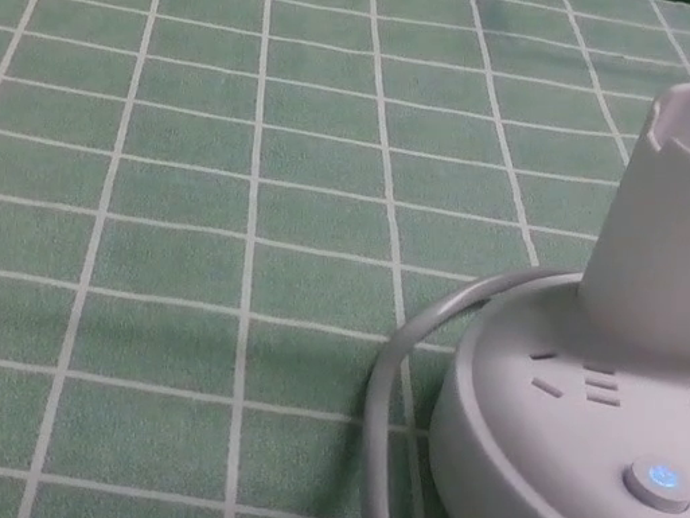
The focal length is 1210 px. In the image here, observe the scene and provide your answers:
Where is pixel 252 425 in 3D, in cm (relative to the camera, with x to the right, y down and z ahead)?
(-2.4, 4.4, 31.9)

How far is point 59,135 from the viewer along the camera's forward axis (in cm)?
42.1

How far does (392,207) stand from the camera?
16.84 inches

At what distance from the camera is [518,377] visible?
31.0 cm

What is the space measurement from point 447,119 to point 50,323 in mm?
214

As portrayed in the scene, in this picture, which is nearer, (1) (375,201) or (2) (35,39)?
(1) (375,201)

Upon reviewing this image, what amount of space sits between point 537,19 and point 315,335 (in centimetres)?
28.9

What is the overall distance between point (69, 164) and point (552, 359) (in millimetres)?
181

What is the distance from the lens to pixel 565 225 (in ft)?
1.45

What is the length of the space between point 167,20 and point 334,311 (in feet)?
0.65

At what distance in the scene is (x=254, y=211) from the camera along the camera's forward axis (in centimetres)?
40.5

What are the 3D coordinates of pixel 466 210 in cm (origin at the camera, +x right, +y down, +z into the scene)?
(4.3, -1.7, 43.7)

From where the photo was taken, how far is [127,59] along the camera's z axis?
479mm

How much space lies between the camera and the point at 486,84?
526 millimetres

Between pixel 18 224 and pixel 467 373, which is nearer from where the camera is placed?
pixel 467 373

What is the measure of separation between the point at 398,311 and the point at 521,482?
10.4 cm

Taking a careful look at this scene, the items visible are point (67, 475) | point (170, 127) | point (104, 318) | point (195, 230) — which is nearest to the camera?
point (67, 475)

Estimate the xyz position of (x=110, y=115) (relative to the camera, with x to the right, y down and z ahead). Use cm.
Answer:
(-8.5, -5.2, 44.1)

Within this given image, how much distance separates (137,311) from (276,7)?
239 millimetres

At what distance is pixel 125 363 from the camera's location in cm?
32.8

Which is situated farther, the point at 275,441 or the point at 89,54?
the point at 89,54

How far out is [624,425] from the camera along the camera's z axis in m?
0.30

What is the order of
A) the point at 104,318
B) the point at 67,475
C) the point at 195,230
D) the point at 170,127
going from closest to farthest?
the point at 67,475, the point at 104,318, the point at 195,230, the point at 170,127
